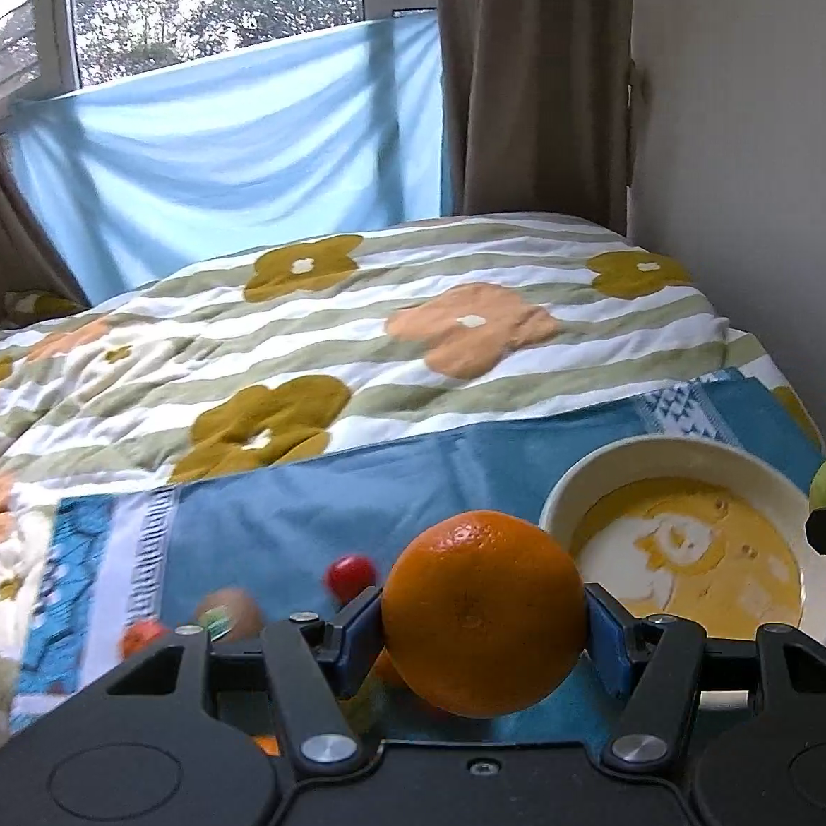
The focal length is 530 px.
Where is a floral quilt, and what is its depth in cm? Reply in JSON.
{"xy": [291, 352], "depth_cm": 83.8}
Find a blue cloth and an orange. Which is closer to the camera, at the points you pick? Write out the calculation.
Blue cloth: at (150, 174), depth ≈ 110.2 cm
Orange: at (483, 604), depth ≈ 12.3 cm
Comparison: 12.3 < 110.2
Closer to the camera: orange
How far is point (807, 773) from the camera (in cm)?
4.9
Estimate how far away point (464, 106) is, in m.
1.178
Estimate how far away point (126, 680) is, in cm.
7.3
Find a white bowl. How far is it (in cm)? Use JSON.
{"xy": [628, 461], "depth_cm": 36.3}
